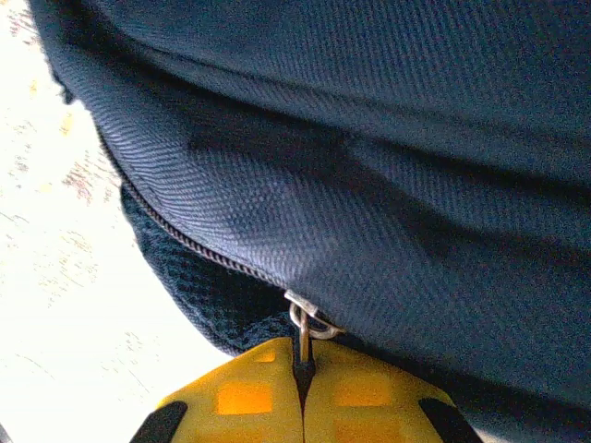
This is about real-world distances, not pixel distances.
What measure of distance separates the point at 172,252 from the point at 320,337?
0.060 meters

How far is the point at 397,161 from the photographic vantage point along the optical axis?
79 millimetres

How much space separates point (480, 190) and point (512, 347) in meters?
0.032

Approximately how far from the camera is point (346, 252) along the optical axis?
0.076 m

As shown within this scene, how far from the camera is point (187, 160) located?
88mm

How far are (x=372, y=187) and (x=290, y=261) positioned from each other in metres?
0.024

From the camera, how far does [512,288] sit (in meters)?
0.070

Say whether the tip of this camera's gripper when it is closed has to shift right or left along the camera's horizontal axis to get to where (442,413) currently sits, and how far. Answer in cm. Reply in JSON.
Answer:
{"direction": "right", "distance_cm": 2.2}

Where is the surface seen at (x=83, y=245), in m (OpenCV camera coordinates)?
(-0.121, 0.014, 0.201)

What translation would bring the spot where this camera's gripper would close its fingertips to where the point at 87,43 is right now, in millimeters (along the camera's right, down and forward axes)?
(-71, -94, 24)

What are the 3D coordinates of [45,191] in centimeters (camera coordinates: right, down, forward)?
(-16.0, -1.9, 22.6)

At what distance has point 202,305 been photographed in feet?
0.379

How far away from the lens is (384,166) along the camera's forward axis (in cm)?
7.9

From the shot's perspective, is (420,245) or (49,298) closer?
(420,245)

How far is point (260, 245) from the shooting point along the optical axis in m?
0.083

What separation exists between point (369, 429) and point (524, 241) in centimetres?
4.7

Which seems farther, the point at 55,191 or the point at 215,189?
the point at 55,191

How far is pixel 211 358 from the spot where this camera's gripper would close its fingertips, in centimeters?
7.0

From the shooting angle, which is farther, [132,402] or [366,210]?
[132,402]

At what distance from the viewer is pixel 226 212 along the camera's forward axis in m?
0.085

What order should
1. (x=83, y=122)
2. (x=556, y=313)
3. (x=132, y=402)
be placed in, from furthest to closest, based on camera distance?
(x=83, y=122), (x=132, y=402), (x=556, y=313)

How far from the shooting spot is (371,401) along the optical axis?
6.4 cm

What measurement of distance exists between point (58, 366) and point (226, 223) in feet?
0.611

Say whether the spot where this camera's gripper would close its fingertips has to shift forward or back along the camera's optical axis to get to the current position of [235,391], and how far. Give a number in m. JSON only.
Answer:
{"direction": "back", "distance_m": 0.024}

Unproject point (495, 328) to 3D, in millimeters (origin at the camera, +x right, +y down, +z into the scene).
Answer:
(39, 21, 71)

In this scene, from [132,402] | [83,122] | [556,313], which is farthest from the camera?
[83,122]

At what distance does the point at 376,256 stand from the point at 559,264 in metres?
0.035
